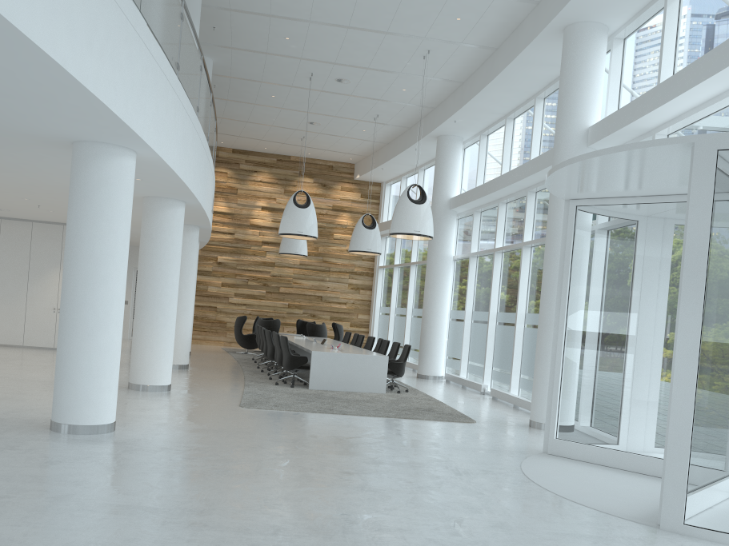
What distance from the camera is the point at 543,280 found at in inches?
429

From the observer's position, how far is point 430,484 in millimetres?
6460

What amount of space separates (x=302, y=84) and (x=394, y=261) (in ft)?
26.6

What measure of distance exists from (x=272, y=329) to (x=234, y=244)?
5.20 m

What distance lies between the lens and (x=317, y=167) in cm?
2490

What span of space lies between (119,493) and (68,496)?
37 centimetres

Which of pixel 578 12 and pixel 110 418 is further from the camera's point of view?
pixel 578 12

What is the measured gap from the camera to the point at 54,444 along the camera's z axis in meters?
6.85

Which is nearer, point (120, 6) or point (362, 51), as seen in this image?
point (120, 6)

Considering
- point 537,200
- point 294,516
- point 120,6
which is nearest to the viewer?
point 294,516

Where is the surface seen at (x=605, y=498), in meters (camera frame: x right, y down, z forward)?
(2.24, 2.10, 6.46)

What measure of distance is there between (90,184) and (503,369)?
387 inches

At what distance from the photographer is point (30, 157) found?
29.0 ft

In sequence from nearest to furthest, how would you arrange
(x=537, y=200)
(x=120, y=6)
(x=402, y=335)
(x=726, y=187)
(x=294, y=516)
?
(x=294, y=516) < (x=726, y=187) < (x=120, y=6) < (x=537, y=200) < (x=402, y=335)

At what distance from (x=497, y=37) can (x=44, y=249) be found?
455 inches

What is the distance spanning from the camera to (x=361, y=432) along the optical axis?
9.04 meters

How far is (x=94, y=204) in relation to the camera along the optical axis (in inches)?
298

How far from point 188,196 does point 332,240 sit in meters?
13.9

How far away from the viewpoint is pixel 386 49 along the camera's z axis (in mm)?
14169

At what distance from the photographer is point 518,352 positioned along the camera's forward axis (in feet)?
46.0

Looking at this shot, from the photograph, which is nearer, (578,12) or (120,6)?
(120,6)

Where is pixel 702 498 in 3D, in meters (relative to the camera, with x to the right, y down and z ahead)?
(2.65, 1.77, 5.44)

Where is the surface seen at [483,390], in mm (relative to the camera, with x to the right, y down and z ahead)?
(2554, 2520, 15047)
